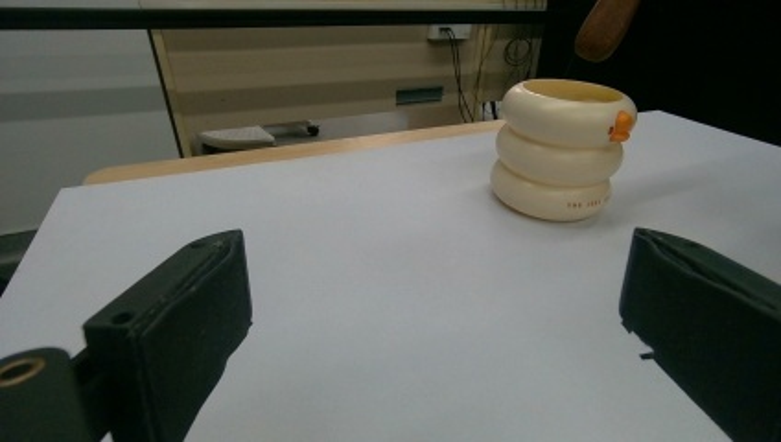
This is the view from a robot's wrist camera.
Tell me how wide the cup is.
9.8 cm.
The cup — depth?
30.5 cm.
